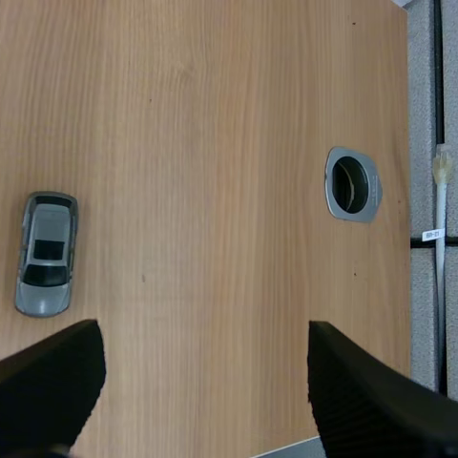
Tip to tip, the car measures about 0.068 m.
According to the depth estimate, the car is 0.192 m from the camera.
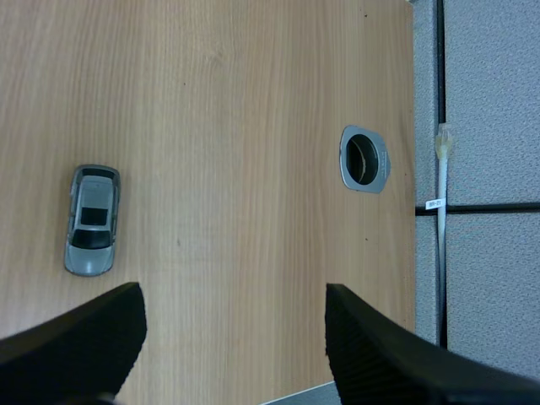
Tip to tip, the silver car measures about 0.066 m.
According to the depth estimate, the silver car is 0.191 m from the camera.
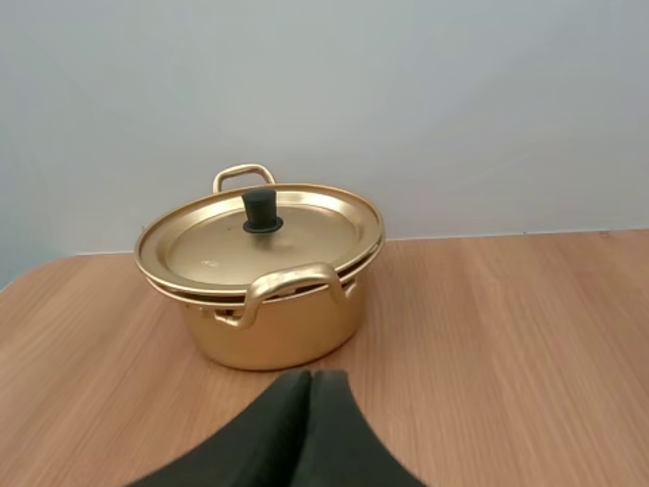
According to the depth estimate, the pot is 0.318 m from the camera.
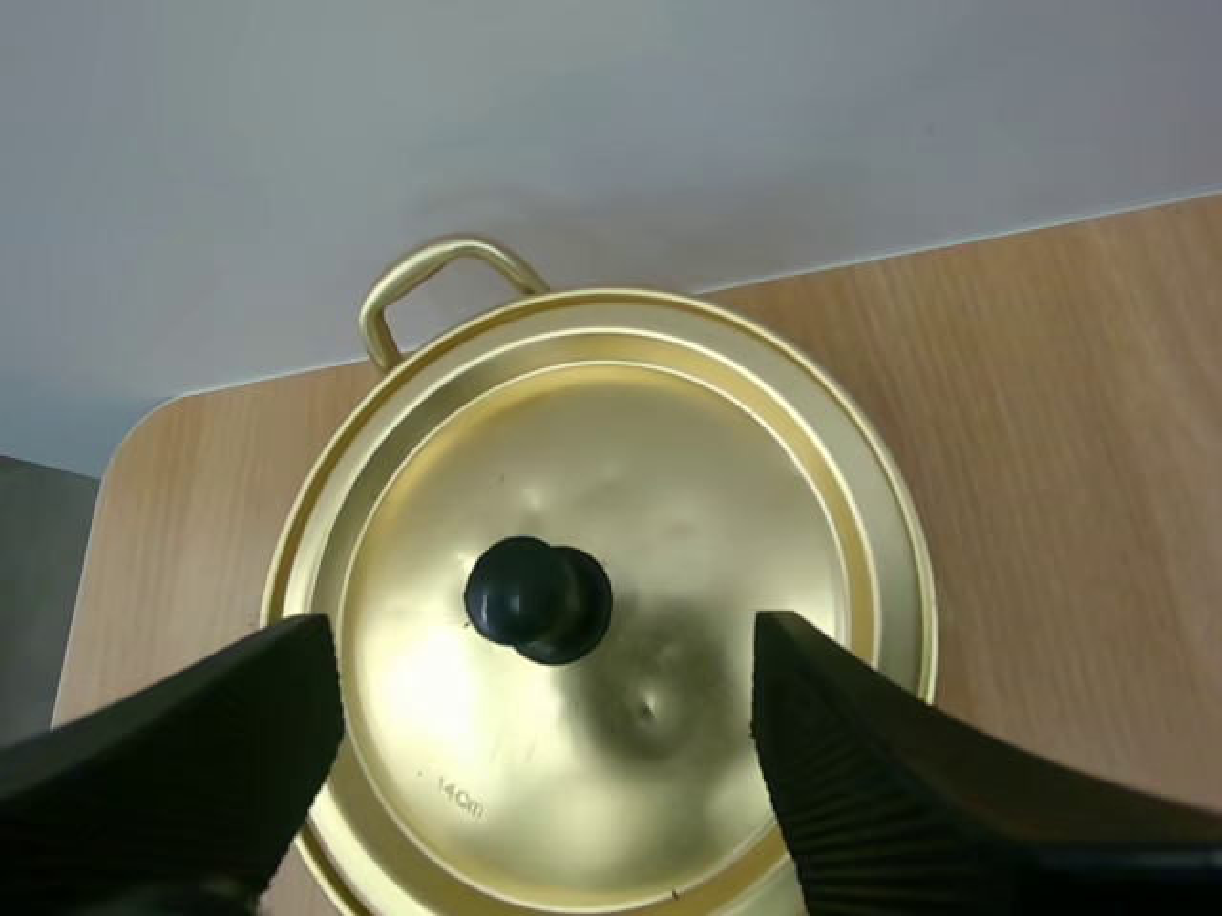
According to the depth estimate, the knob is 0.154 m from the camera.
